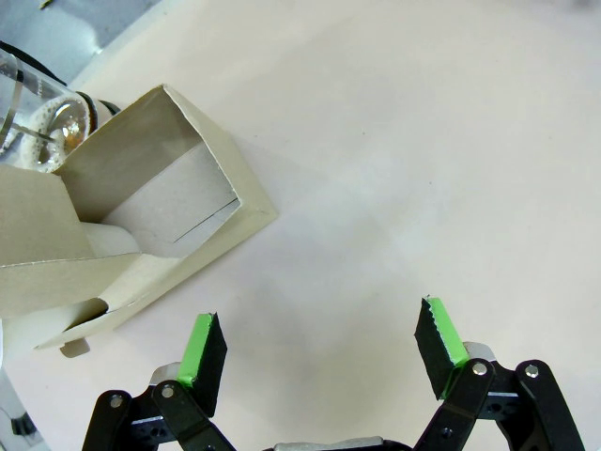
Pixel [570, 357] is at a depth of 20.7 centimeters.
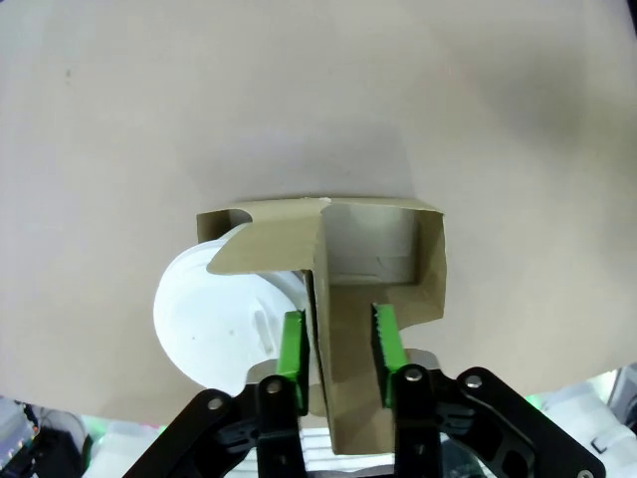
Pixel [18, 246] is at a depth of 34.8 centimeters.
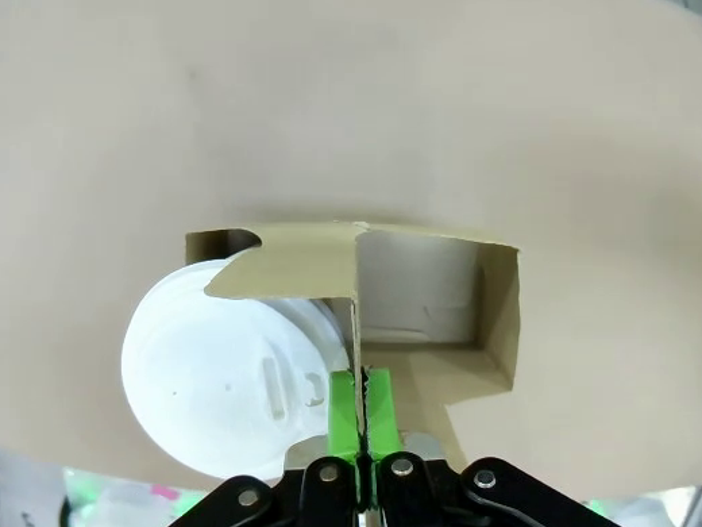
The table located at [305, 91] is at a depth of 43.5 centimeters.
